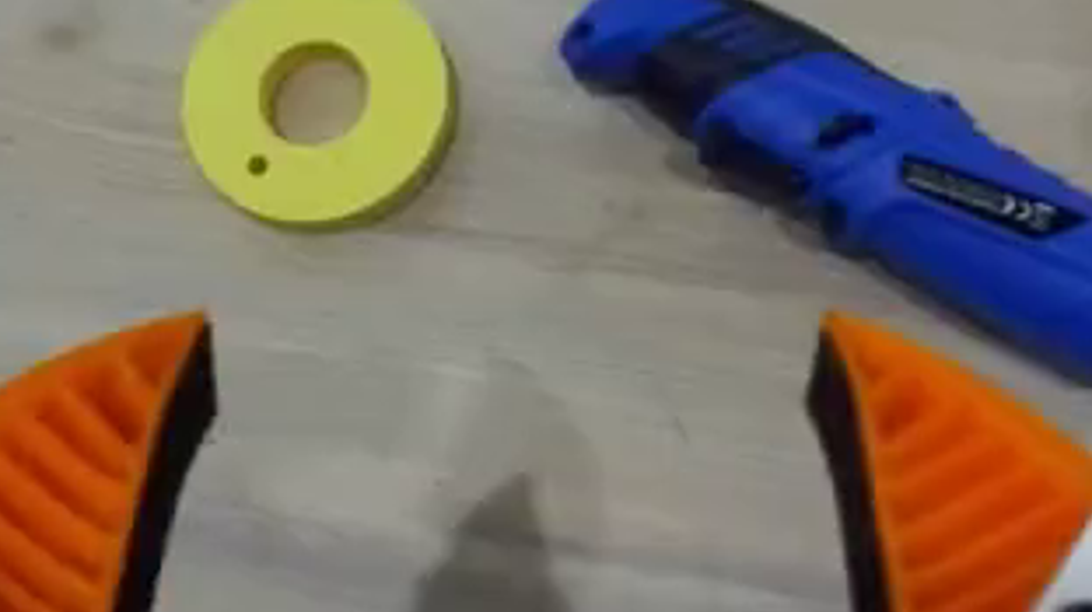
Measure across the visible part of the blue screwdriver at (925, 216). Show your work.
Real size ≈ 4.9 cm
Opposite edges: (893, 273), (976, 127)
Size in pixels = √((976 − 893)² + (273 − 127)²) = 168 px
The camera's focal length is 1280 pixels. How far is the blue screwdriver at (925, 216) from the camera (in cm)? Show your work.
Distance = focal length × real size / size in pixels = 1280 × 4.9 / 168 = 37.3 cm
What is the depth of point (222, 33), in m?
0.434
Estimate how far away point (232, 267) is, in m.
0.429
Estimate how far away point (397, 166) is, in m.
0.414
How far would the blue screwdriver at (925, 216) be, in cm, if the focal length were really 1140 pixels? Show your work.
Distance = focal length × real size / size in pixels = 1140 × 4.9 / 168 = 33.2 cm
